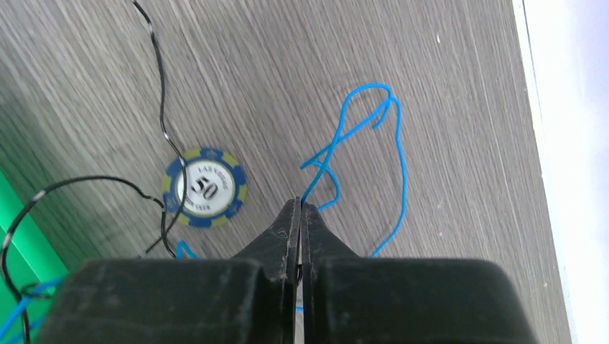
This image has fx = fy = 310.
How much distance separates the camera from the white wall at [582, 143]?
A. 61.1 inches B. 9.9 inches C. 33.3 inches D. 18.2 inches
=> B.
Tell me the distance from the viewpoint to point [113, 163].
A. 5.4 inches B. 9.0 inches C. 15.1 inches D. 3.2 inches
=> A.
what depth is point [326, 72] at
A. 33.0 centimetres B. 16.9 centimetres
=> B.
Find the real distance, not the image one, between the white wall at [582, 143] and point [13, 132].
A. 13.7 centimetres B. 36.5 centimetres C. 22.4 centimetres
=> B.
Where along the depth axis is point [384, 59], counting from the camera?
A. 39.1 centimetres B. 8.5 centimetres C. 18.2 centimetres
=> C.
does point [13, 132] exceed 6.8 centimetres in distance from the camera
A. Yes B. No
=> A.
